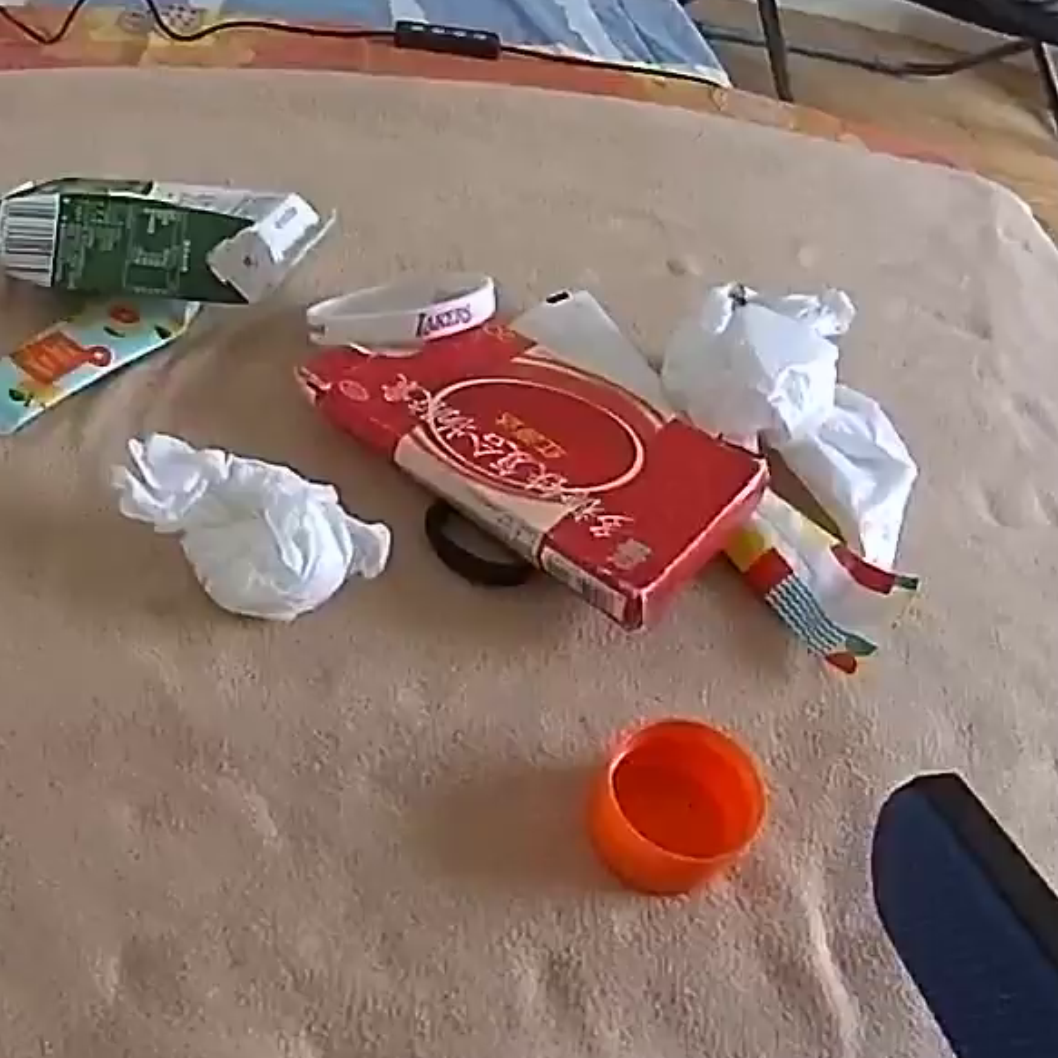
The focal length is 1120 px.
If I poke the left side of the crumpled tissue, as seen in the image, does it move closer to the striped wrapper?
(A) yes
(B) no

(A)

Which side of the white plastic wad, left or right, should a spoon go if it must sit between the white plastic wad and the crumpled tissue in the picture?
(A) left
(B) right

(A)

